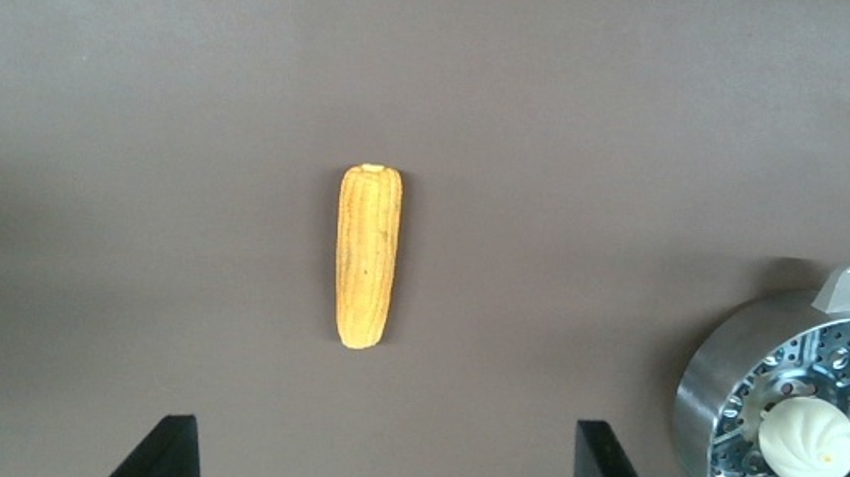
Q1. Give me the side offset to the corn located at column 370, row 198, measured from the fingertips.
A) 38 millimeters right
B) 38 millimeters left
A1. B

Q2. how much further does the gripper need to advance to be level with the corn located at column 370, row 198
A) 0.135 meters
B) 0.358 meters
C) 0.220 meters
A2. B

